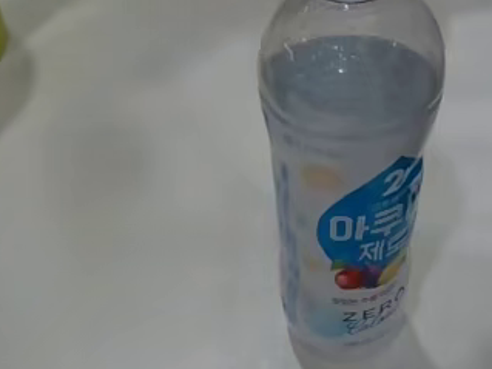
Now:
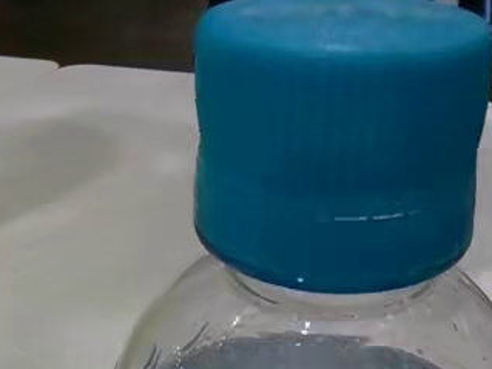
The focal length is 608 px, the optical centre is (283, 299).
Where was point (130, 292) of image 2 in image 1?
[171, 67]
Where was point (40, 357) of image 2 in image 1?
[119, 123]
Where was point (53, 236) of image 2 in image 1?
[92, 28]
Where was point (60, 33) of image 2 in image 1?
out of view
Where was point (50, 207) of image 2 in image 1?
[79, 2]
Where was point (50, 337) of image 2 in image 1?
[120, 108]
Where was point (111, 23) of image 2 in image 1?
out of view
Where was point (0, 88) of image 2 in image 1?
out of view
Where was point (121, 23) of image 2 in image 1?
out of view
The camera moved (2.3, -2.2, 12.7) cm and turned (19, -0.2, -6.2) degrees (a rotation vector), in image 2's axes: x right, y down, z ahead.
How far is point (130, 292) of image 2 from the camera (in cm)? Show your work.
Same point in image 1: (171, 67)
Lens distortion: small
With the camera's turn undone = (171, 67) rotated by (-19, 0.2, 6.2) degrees = (194, 269)
Parallax in x = 194 − 130 = 64 px
Pixels from centre = 194 − 283 = -89 px
Depth = (focal length × move right − pixels from centre × move ahead) ÷ parallax = (608 × 2.3 − (-89) × 12.7) ÷ 64 = (1398.4 − (-1130.3)) ÷ 64 = 2528.7 ÷ 64 = 39.5 cm
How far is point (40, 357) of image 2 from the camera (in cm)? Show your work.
Same point in image 1: (119, 123)
Lens distortion: small
With the camera's turn undone = (119, 123) rotated by (-19, 0.2, 6.2) degrees = (137, 313)
Parallax in x = 137 − 40 = 97 px
Pixels from centre = 137 − 283 = -146 px
Depth = (focal length × move right − pixels from centre × move ahead) ÷ parallax = (608 × 2.3 − (-146) × 12.7) ÷ 97 = (1398.4 − (-1854.2)) ÷ 97 = 3252.6 ÷ 97 = 33.5 cm
